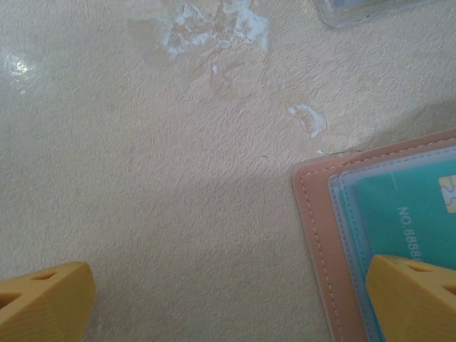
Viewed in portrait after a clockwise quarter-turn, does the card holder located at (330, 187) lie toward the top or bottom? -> bottom
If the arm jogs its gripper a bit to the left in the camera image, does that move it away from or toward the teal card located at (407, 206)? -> away from
